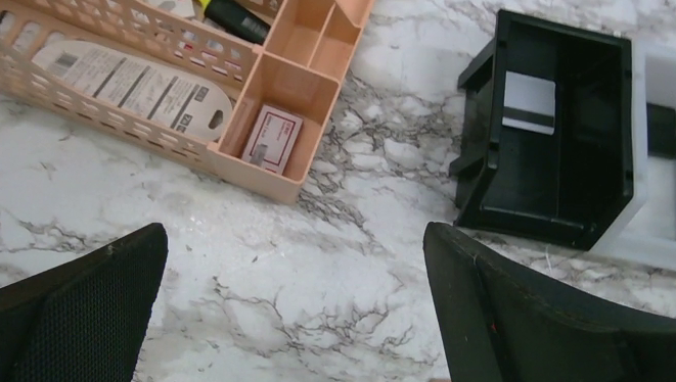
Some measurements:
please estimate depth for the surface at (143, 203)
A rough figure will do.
37 cm
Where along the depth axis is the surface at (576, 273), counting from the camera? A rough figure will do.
41 cm
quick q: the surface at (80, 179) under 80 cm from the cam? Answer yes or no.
yes
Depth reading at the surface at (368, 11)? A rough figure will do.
39 cm
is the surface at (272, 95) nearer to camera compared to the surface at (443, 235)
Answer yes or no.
no
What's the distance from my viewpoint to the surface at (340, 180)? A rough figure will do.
40 cm
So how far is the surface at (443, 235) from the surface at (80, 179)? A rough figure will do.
34 cm
